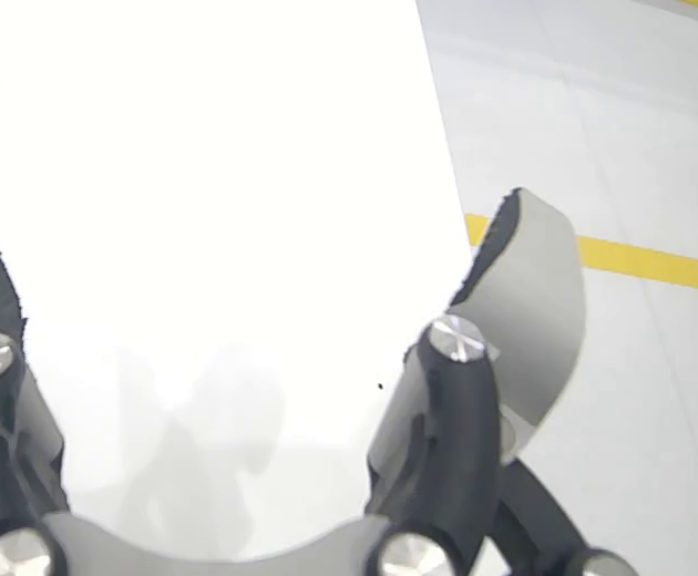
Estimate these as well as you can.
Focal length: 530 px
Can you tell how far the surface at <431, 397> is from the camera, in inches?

3.4 in.

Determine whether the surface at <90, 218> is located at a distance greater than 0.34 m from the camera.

No.

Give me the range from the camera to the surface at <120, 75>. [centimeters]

26.9 cm.

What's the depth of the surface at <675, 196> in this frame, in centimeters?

174.4 cm.

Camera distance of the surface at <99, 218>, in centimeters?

22.7 cm.

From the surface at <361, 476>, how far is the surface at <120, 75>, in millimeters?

236 mm.

